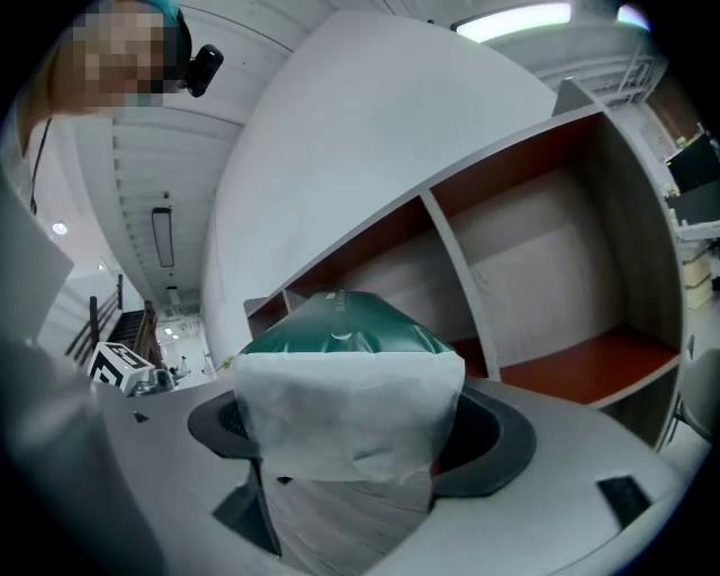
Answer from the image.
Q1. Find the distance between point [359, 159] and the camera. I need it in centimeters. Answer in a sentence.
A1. Point [359, 159] sits 33.5cm from the camera.

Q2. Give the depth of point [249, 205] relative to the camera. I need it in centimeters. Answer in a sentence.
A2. In this image, the depth of point [249, 205] is roughly 71.5cm.

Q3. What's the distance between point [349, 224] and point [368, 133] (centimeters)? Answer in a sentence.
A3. Measured point to point, point [349, 224] and point [368, 133] are 22.5cm apart.

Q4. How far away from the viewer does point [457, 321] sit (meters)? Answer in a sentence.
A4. Seen from the camera, point [457, 321] lies at a depth of 0.267m.

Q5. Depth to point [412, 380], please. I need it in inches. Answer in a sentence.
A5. Point [412, 380] is at a depth of 2.6in.

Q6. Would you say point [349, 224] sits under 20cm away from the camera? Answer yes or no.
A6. No.

